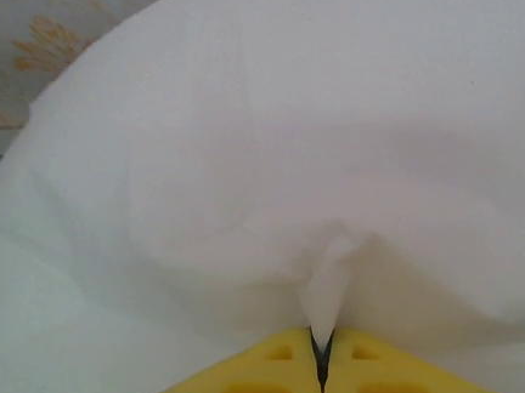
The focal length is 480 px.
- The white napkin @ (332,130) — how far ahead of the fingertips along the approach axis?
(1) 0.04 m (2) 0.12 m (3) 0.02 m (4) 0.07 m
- 1
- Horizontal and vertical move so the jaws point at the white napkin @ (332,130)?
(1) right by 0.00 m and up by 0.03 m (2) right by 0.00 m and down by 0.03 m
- 1
